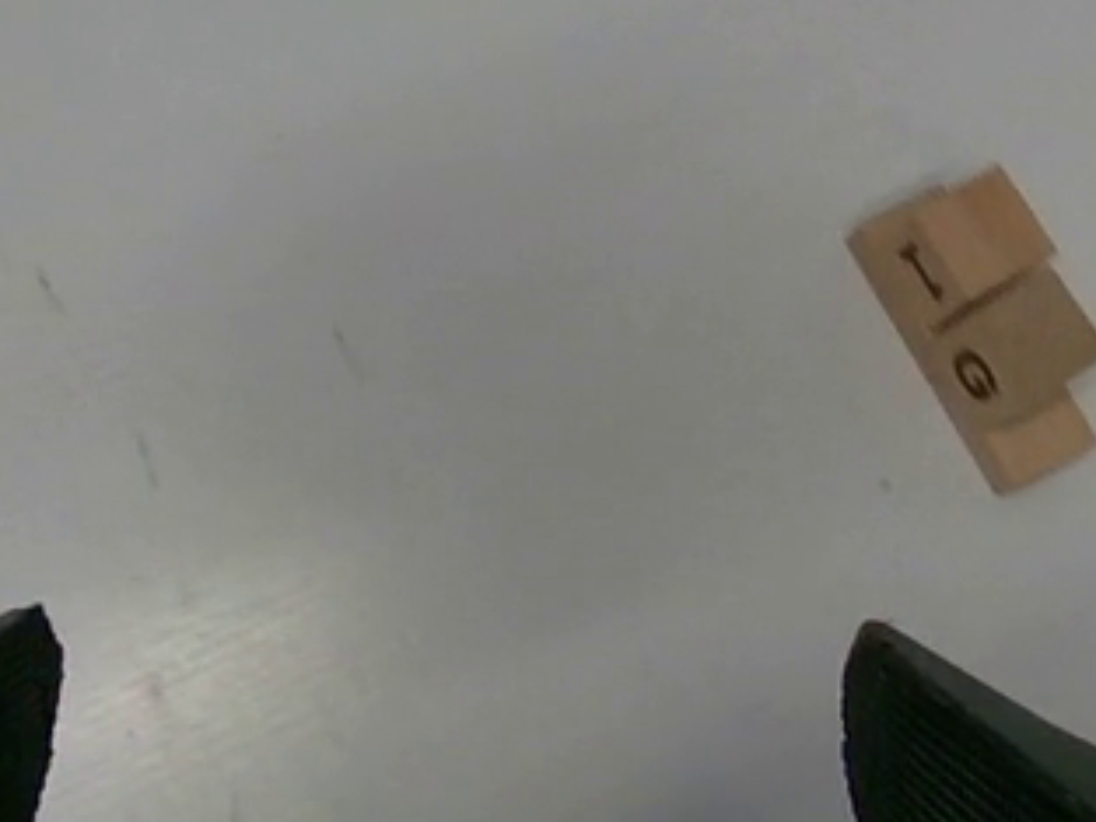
the tan block located at column 1003, row 362 span across: 1.8 inches.
